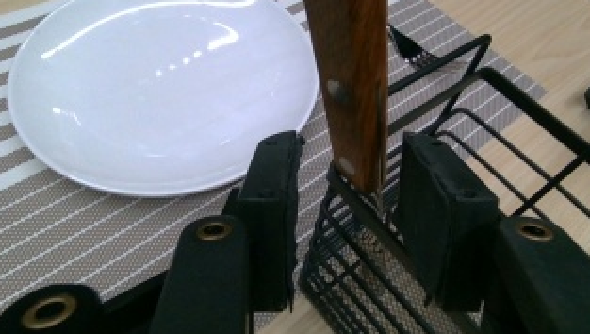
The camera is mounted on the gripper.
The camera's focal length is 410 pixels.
Relative to the camera, the spot at [426, 31] sits at a depth of 34.8 cm.
Relative to the camera, the spot at [6, 148] sits at a depth of 25.9 cm.
Relative to the camera, the spot at [355, 310] sits at a depth of 22.3 cm.
Relative to the camera, the spot at [553, 199] sits at a depth of 27.4 cm.
